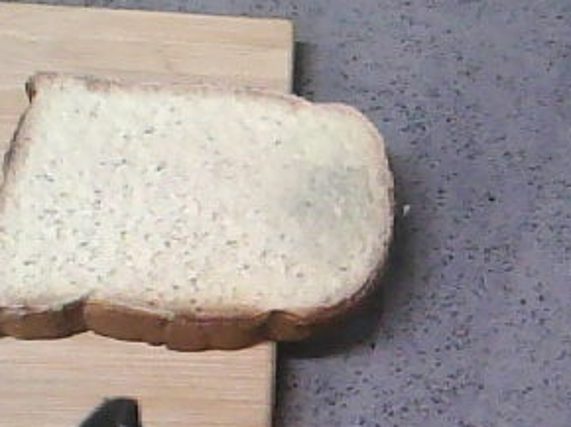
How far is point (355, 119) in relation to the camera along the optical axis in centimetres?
36.4

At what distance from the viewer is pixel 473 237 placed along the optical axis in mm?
373

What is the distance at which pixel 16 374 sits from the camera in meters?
0.316

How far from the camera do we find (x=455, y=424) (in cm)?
32.3

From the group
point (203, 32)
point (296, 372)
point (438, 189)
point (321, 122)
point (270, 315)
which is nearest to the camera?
point (270, 315)

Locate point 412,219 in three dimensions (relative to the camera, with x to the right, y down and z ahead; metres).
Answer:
(0.050, 0.002, 0.378)

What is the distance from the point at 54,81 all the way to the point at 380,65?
14.4 cm

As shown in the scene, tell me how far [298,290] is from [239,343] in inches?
1.01

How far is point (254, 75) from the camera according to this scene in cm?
40.3

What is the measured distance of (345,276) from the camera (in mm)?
320

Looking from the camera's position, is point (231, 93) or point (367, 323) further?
point (231, 93)

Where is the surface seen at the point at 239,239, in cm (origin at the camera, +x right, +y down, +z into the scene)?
(-1.5, 0.9, 32.9)

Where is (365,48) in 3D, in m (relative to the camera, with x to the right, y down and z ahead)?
(0.036, -0.076, 0.440)

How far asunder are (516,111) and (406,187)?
6.8 cm

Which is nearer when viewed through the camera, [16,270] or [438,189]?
[16,270]

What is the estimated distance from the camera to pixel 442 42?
0.444 meters

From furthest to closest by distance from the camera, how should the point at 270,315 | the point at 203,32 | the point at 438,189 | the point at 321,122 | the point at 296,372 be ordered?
1. the point at 203,32
2. the point at 438,189
3. the point at 321,122
4. the point at 296,372
5. the point at 270,315

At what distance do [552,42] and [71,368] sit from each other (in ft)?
0.870

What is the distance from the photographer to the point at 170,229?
332 millimetres

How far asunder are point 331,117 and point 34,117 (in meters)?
0.109

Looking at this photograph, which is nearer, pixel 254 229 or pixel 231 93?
pixel 254 229

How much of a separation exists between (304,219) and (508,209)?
0.096 meters

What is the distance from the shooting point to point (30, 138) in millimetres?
355
